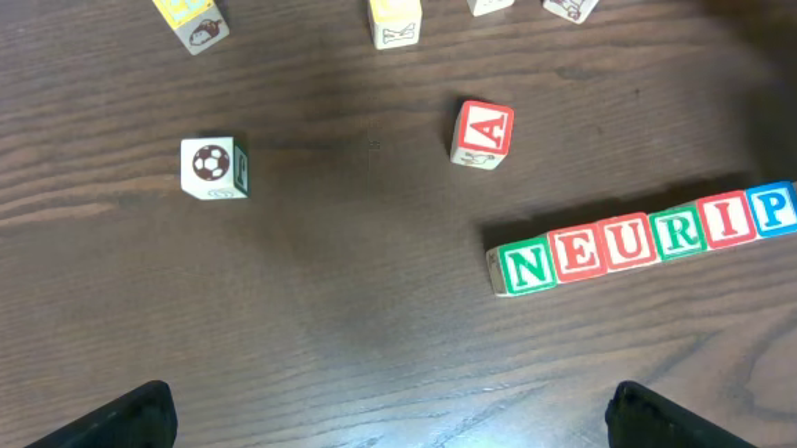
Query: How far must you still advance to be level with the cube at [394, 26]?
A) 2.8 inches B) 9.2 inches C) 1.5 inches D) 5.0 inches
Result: B
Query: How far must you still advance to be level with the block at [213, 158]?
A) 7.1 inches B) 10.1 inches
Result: A
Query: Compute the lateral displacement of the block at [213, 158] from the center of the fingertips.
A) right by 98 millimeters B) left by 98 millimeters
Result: B
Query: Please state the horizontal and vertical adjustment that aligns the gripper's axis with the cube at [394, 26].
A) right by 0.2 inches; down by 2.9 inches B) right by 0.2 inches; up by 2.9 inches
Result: B
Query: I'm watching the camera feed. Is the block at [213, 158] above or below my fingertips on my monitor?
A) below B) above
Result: B
